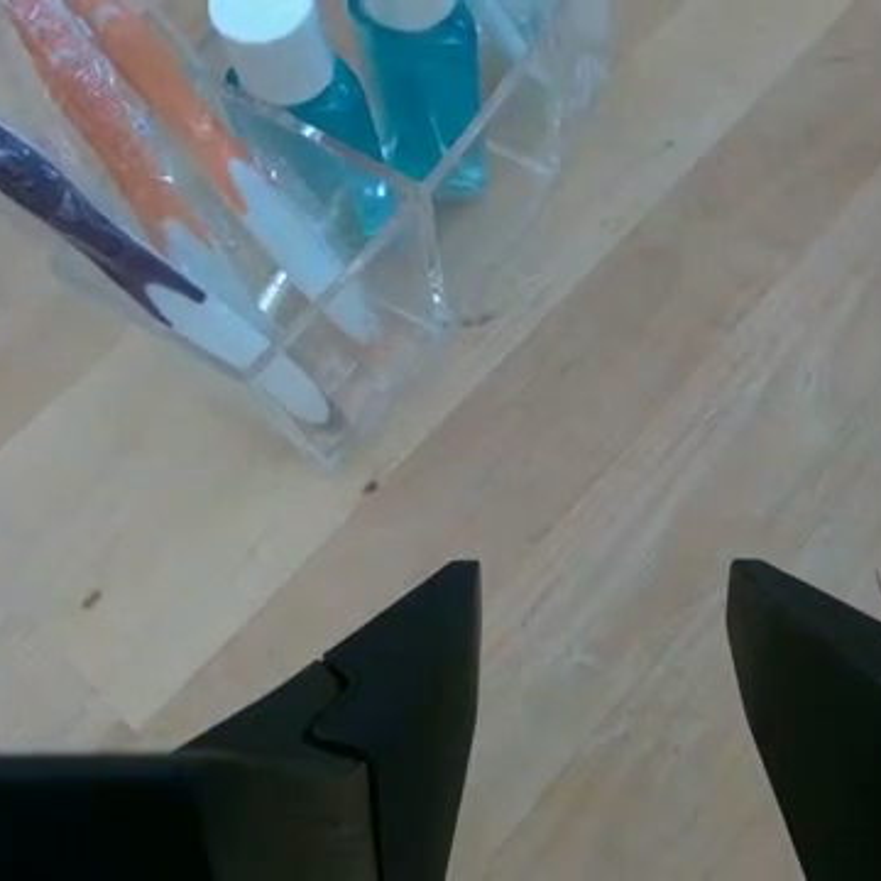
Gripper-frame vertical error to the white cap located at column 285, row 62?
up: 3.0 in
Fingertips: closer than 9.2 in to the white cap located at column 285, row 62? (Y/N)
Y
